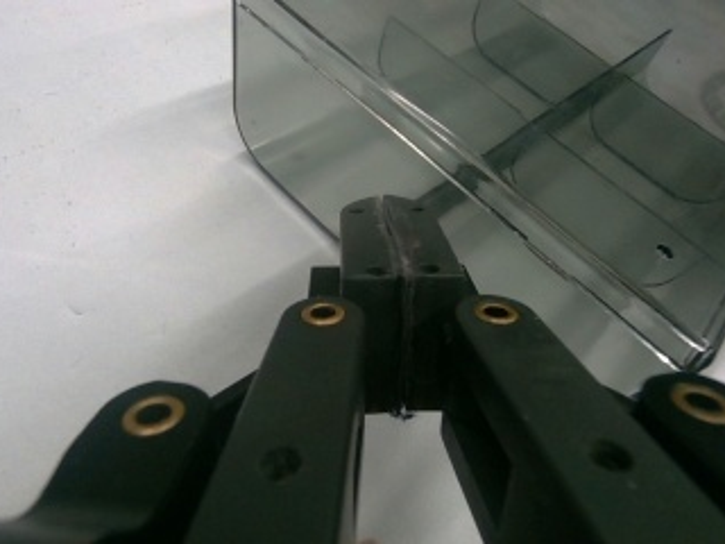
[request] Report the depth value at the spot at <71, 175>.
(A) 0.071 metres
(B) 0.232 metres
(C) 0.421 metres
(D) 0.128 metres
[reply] (D)
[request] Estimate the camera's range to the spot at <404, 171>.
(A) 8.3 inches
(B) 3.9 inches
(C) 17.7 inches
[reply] (B)
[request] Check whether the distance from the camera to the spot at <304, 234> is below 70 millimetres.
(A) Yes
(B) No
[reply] (B)
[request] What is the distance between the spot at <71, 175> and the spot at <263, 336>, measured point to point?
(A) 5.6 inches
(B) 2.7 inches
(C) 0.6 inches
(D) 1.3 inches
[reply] (B)
